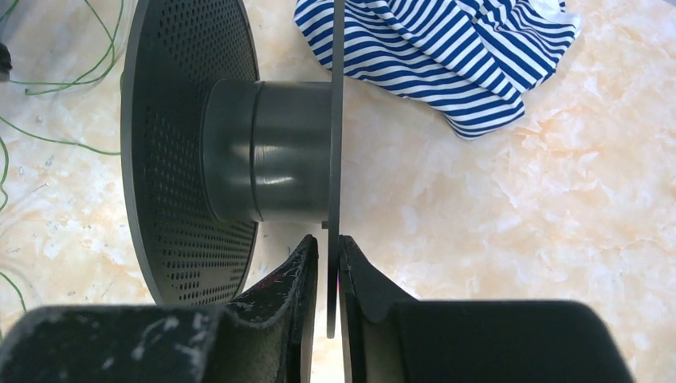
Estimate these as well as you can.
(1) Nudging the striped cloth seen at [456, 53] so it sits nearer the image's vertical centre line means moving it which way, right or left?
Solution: left
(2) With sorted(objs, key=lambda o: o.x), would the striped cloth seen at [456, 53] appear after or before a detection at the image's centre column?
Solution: after
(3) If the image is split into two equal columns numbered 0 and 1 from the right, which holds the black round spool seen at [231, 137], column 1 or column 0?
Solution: column 1
